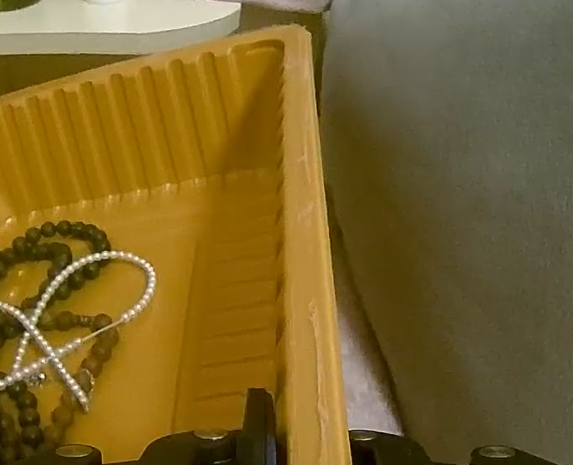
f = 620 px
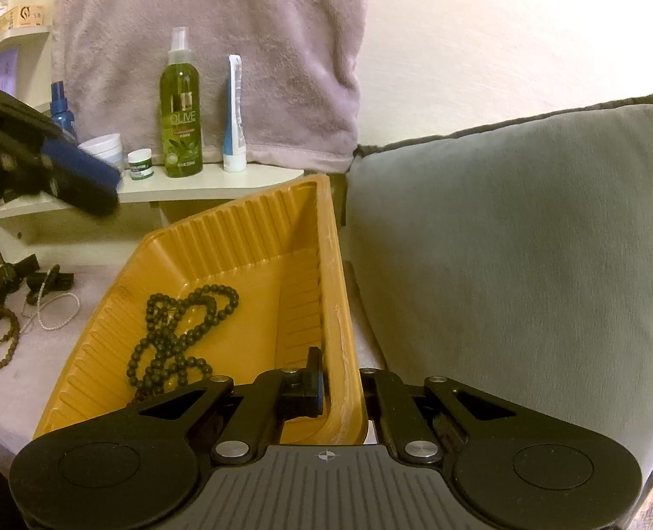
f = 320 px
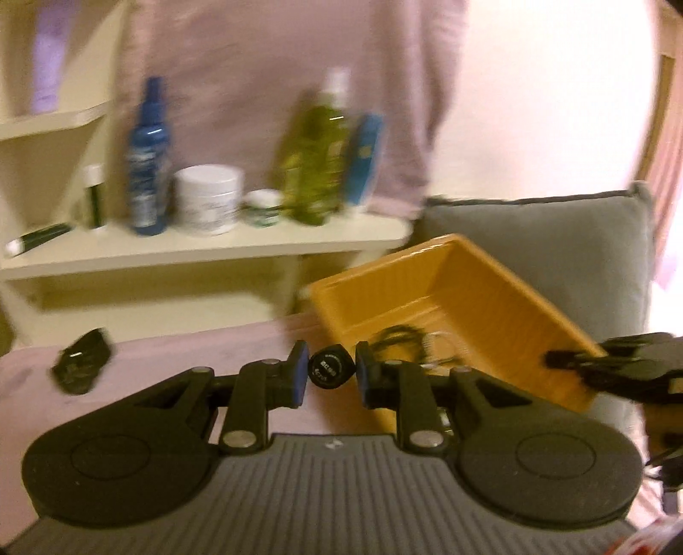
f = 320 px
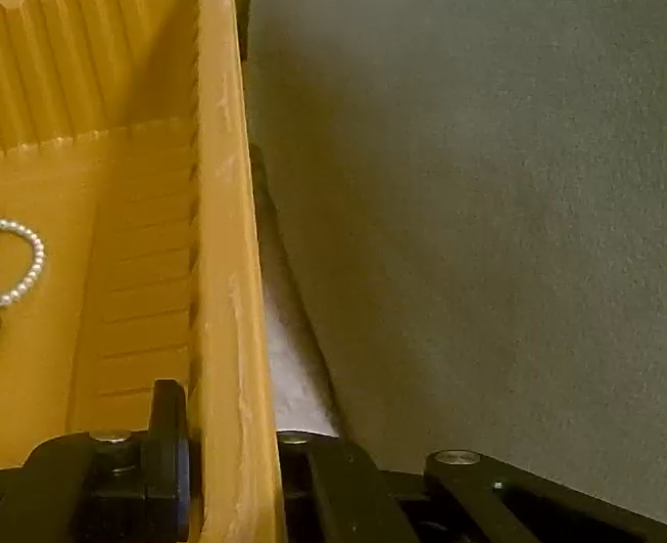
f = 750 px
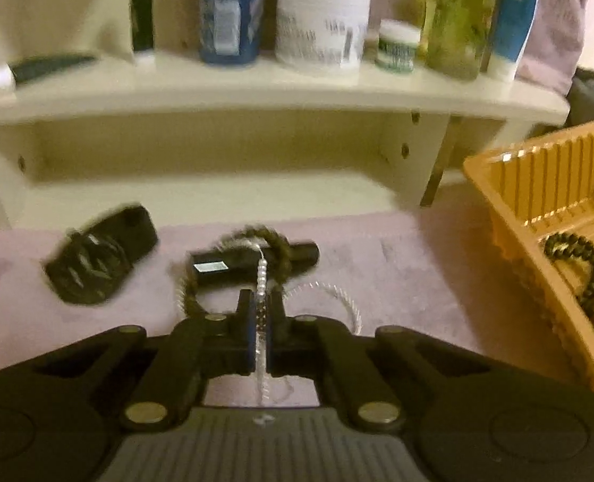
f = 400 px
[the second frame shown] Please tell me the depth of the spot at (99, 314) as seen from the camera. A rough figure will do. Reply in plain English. The distance between the lens and the spot at (99, 314) is 190mm.
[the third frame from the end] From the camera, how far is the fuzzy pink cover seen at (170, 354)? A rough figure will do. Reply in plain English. Measured from the camera, the fuzzy pink cover seen at (170, 354) is 279mm away.
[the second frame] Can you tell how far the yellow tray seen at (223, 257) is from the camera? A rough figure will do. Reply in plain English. The range from the camera to the yellow tray seen at (223, 257) is 295mm.
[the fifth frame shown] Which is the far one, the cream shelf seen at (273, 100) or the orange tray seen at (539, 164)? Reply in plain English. Given the cream shelf seen at (273, 100) and the orange tray seen at (539, 164), the farther one from the lens is the orange tray.
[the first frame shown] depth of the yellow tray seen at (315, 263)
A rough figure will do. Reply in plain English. The distance from the camera to the yellow tray seen at (315, 263) is 136mm.
